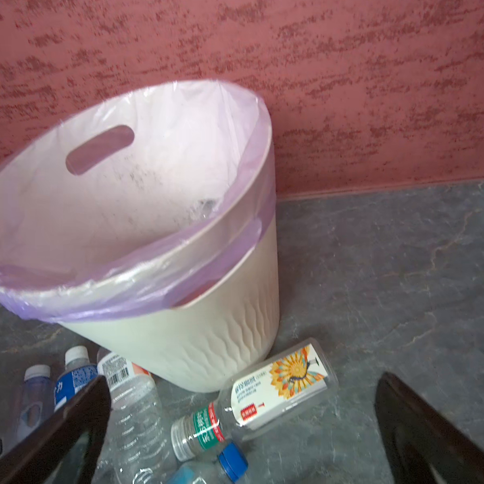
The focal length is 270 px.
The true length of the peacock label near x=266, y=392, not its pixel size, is 12 centimeters.
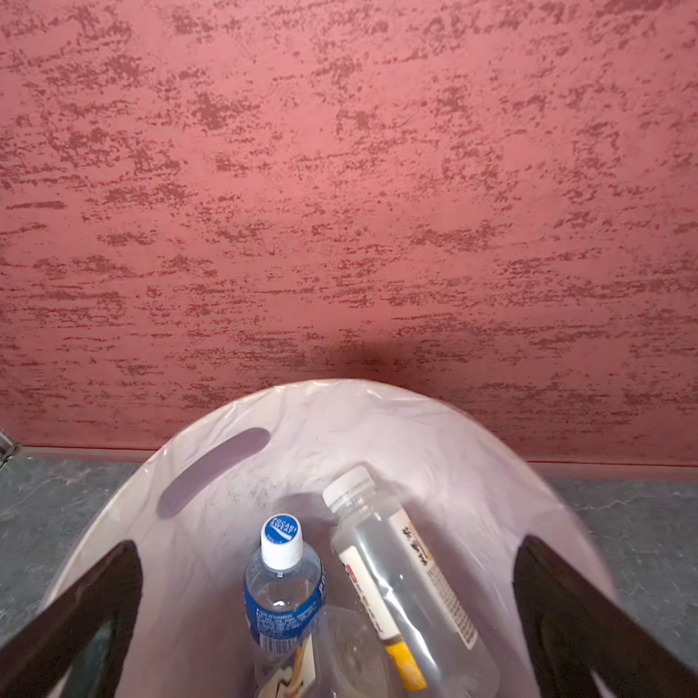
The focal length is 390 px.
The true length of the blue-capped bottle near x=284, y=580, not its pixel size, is 10 centimeters.
